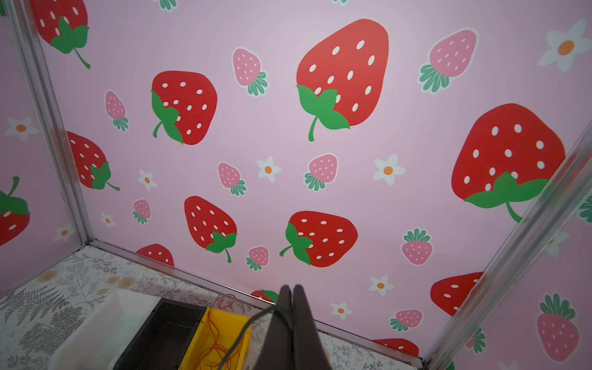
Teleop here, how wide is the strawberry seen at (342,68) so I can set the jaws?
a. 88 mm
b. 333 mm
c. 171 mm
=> c.
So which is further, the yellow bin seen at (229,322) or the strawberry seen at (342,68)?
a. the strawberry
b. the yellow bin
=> b.
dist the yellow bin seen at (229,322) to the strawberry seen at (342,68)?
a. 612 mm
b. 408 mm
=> a.
